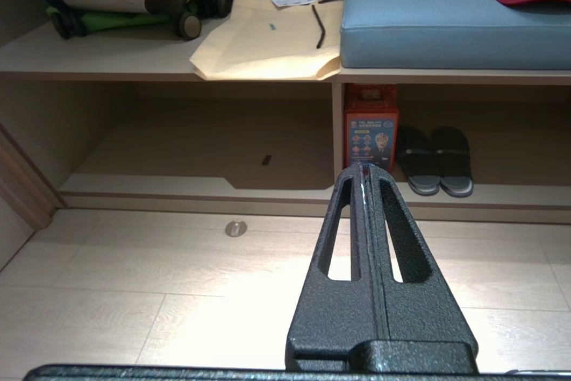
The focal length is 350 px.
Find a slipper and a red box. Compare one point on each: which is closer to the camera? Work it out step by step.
Slipper: at (414, 154), depth ≈ 99.7 cm
Red box: at (371, 112), depth ≈ 87.3 cm
Comparison: 87.3 < 99.7
Closer to the camera: red box
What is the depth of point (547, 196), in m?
0.93
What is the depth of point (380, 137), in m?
0.91
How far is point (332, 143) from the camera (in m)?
1.09
